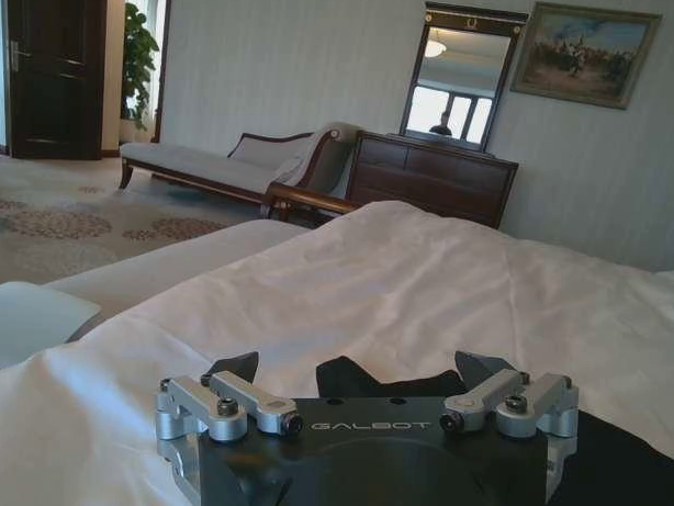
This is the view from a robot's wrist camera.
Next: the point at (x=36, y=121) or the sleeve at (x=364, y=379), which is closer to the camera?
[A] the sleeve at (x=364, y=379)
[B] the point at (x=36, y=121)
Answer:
A
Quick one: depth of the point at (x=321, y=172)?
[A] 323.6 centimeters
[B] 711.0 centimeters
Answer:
A
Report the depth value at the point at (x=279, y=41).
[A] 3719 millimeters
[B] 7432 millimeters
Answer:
A
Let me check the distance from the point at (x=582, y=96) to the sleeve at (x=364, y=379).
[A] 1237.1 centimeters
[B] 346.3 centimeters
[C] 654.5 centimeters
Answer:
B
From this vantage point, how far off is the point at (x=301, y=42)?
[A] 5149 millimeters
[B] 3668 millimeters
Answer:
B
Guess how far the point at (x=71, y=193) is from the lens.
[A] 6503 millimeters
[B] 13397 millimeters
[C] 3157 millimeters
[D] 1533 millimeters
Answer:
C
